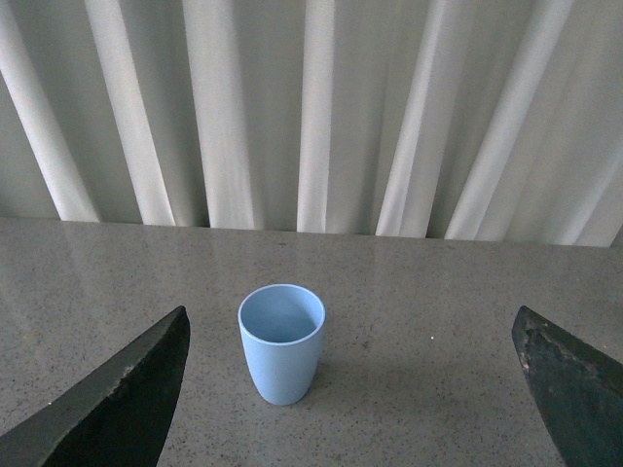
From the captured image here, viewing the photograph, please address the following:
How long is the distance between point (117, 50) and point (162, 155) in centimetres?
15.1

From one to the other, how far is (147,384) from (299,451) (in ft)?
1.025

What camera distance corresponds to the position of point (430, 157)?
1.869 ft

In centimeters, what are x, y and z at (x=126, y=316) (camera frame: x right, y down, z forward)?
(-23.4, 9.8, 48.9)

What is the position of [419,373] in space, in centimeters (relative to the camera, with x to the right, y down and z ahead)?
(11.8, 14.6, 42.2)

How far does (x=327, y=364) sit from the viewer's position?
43.0 centimetres

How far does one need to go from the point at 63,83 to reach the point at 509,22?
2.070 feet

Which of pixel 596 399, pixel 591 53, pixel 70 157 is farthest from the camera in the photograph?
pixel 70 157

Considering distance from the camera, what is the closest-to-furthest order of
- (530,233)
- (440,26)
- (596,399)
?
(596,399) → (440,26) → (530,233)

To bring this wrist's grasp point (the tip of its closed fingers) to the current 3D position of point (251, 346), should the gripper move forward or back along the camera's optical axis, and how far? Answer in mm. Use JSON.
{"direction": "forward", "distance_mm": 229}

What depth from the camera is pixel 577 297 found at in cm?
53.8

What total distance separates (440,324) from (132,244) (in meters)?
0.487

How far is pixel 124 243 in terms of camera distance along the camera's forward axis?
2.086 ft

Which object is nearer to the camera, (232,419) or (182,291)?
(232,419)

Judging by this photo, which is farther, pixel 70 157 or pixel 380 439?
pixel 70 157

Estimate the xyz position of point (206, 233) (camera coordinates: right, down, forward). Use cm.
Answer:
(-18.0, -1.0, 67.1)

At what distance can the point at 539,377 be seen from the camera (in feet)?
0.290

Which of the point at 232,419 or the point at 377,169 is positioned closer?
the point at 232,419

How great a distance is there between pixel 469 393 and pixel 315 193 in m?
0.362

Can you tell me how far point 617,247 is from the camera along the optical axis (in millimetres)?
653

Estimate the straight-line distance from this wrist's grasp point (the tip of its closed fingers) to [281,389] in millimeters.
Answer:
288

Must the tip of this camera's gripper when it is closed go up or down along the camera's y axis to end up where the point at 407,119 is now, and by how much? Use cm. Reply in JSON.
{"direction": "up", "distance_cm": 18.7}

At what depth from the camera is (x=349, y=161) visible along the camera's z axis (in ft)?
1.979

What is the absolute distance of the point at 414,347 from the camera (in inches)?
17.80

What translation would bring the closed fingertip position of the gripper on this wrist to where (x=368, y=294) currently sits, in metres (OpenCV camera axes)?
(0.070, 0.055, 0.433)

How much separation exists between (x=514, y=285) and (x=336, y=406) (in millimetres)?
336

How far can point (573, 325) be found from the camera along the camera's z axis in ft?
1.608
